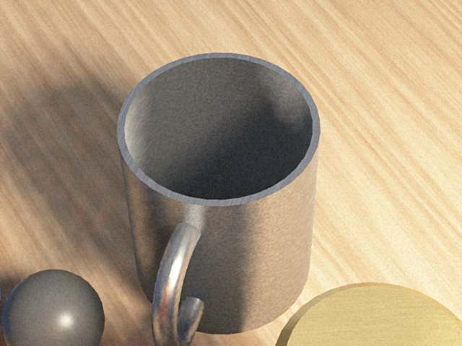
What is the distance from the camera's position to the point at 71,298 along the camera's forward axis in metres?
0.442

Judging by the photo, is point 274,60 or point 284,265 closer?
point 284,265

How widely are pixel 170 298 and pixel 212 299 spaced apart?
5.4 centimetres

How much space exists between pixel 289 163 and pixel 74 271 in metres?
0.110

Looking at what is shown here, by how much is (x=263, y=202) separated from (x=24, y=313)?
0.110m

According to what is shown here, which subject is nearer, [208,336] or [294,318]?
[294,318]

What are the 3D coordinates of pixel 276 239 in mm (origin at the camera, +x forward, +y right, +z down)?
(432, 18, 26)

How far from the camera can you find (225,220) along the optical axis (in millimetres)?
411

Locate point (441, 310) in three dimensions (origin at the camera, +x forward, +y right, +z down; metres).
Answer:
(0.342, 0.066, 0.043)

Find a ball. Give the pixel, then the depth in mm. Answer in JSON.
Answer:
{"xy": [53, 311], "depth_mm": 438}

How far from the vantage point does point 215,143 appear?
494 mm

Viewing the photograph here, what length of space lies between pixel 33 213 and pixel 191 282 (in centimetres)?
10.9

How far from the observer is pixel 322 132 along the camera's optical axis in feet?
1.800

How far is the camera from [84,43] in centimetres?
59.0

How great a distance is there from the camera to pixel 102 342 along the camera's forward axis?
0.475 m

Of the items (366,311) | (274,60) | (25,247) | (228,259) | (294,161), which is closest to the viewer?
(366,311)

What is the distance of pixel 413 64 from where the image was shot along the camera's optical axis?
577 millimetres

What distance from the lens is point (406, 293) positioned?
34.6cm
